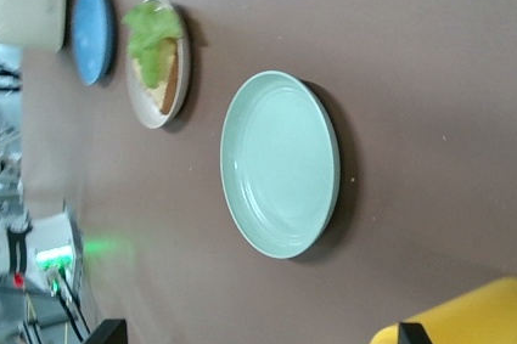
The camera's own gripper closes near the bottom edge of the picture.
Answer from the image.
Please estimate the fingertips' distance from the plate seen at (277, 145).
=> 36.8cm.
